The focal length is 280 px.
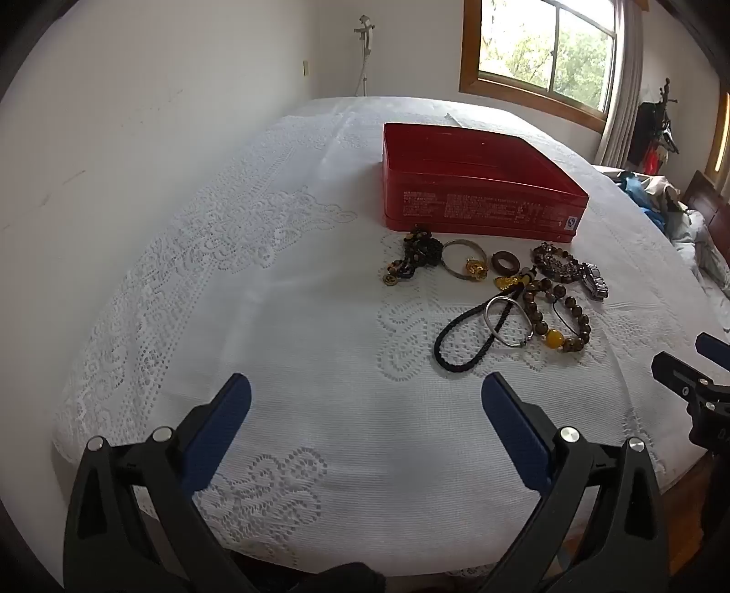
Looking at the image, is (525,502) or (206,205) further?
(206,205)

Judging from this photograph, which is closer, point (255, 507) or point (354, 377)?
point (255, 507)

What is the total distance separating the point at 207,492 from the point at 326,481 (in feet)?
0.270

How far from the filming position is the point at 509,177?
0.410m

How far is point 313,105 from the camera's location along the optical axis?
0.918 m

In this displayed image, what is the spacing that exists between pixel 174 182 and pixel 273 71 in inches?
27.81

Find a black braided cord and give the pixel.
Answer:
[465,342]

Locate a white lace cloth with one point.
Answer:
[320, 319]

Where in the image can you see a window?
(547,50)

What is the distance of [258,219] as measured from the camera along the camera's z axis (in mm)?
331

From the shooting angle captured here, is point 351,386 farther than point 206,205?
No

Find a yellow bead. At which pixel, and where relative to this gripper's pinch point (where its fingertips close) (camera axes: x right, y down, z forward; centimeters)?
(555, 339), offset (15.2, -0.4, 5.7)

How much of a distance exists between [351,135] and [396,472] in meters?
0.630

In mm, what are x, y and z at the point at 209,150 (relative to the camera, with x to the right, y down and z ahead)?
(-358, -345, 501)

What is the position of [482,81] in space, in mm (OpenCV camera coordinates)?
(855, -1621, 1460)

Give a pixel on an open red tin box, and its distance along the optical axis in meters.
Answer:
[478, 201], 0.261 meters

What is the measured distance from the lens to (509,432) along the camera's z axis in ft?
0.262

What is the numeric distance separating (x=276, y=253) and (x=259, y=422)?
0.174 metres

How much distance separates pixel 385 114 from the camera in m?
0.723

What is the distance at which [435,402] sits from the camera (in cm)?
17.2

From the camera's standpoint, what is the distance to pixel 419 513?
0.410ft

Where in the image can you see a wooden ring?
(506, 262)

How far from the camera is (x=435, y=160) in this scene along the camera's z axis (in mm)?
439
